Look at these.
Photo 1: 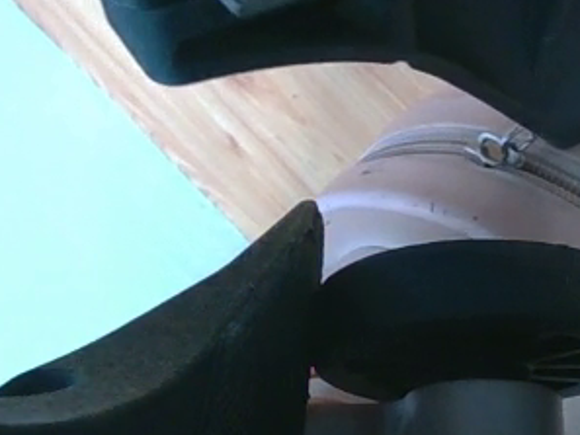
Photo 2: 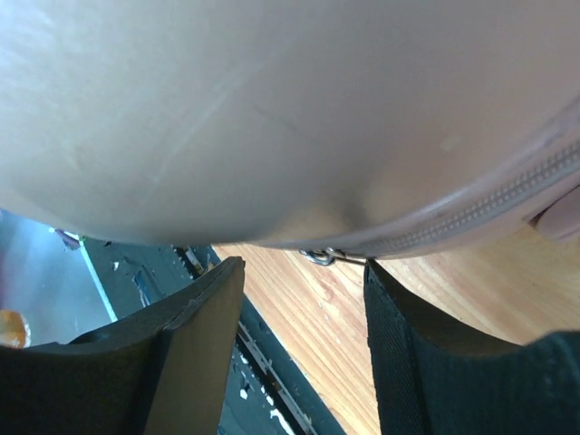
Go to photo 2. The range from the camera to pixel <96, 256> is forty-seven centimetres.
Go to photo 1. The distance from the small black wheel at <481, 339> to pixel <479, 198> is seven centimetres.
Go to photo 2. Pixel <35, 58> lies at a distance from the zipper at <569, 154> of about eleven centimetres.
